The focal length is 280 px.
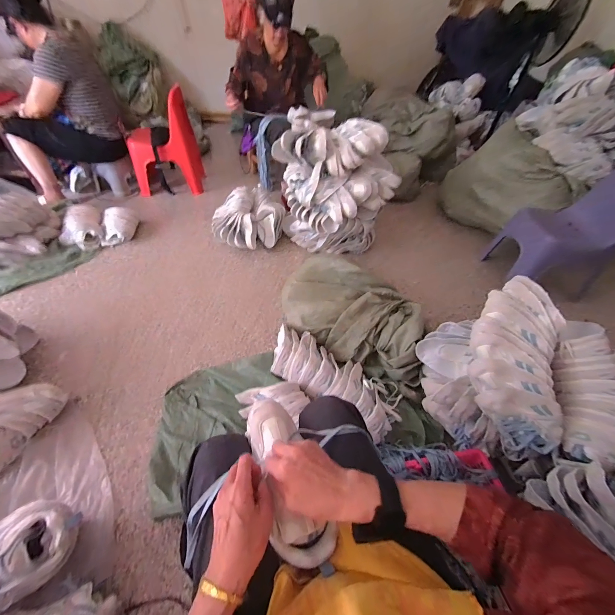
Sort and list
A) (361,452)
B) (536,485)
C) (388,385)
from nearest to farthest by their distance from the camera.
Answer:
1. (361,452)
2. (536,485)
3. (388,385)

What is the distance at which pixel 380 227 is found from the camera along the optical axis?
5.711ft

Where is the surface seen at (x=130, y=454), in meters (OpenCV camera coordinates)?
(-0.551, 0.458, 0.860)

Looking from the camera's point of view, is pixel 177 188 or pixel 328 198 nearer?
pixel 328 198

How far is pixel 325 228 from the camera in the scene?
1.434 metres

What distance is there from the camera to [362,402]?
2.872 ft

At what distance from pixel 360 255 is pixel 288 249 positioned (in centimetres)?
42.4

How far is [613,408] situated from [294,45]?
7.325 ft

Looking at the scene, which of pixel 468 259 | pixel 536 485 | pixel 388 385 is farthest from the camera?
pixel 468 259

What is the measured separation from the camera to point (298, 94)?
6.055 feet

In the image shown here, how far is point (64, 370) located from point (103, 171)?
1.489 meters

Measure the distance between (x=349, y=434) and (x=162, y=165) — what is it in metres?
2.146

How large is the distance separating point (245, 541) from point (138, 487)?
68.3cm

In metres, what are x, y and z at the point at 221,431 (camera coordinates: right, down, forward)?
(-0.282, 0.405, 0.904)

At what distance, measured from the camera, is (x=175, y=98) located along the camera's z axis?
167.2 centimetres

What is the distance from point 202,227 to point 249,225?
412 millimetres

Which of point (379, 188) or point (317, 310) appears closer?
point (317, 310)

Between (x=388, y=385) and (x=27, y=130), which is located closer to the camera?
(x=388, y=385)

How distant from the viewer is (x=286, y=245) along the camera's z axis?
1.677 m

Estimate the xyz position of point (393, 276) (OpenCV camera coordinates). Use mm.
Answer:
(532, -189, 1708)

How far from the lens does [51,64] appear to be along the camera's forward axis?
146.6 cm

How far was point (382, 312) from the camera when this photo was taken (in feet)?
3.582

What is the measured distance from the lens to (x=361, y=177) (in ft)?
4.260
